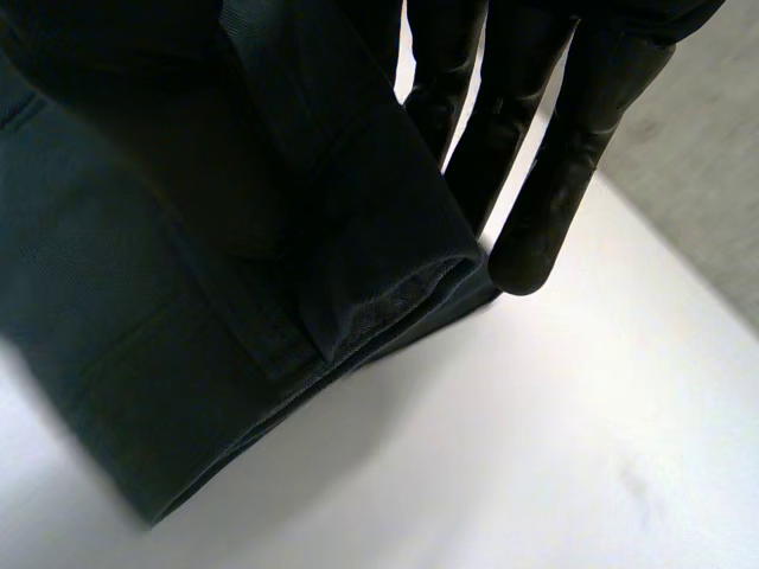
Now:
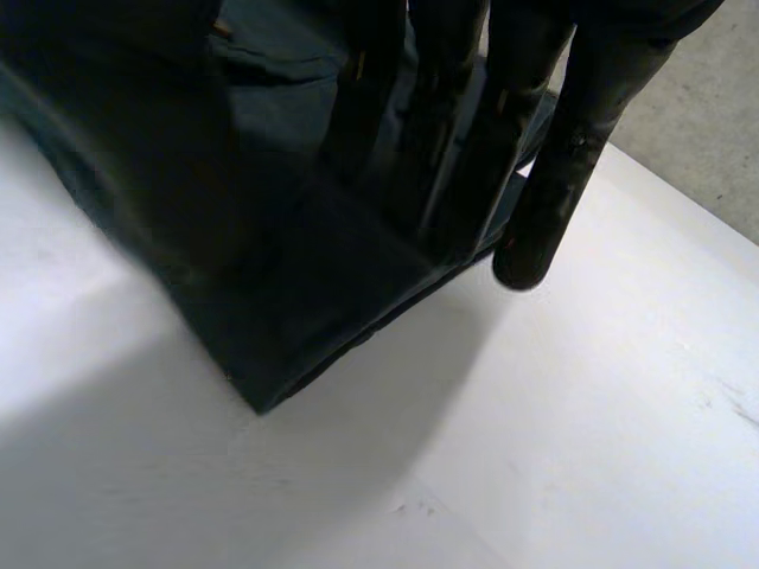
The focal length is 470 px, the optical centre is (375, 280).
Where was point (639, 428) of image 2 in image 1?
[527, 474]
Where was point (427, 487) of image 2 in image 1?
[356, 485]
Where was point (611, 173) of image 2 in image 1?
[612, 243]
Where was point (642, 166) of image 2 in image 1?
[655, 233]
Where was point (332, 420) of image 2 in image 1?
[307, 434]
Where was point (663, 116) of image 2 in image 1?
[682, 192]
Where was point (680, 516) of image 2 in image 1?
[530, 537]
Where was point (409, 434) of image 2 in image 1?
[354, 450]
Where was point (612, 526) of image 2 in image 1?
[474, 533]
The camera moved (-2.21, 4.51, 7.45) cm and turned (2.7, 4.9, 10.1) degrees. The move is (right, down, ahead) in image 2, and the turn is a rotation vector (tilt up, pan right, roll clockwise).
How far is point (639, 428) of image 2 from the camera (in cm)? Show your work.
Same point in image 1: (527, 474)
Lens distortion: small
Without the rotation = (527, 474) rotated by (-2.7, -4.9, -10.1) degrees = (519, 469)
Shift in x = 519 - 639 = -120 px
Pixels from centre = 519 - 375 = 144 px
Depth = (focal length * move right - pixels from centre * move ahead) / shift = (470 * (-2.21) - 144 * 7.45) / (-120) = (-1038.7 - 1072.8) / (-120) = -2111.5 / (-120) = 17.6 cm
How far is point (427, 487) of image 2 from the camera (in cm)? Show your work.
Same point in image 1: (356, 485)
Lens distortion: small
Without the rotation = (356, 485) rotated by (-2.7, -4.9, -10.1) degrees = (354, 516)
Shift in x = 354 - 427 = -73 px
Pixels from centre = 354 - 375 = -21 px
Depth = (focal length * move right - pixels from centre * move ahead) / shift = (470 * (-2.21) - (-21) * 7.45) / (-73) = (-1038.7 - (-156.45)) / (-73) = -882.25 / (-73) = 12.1 cm
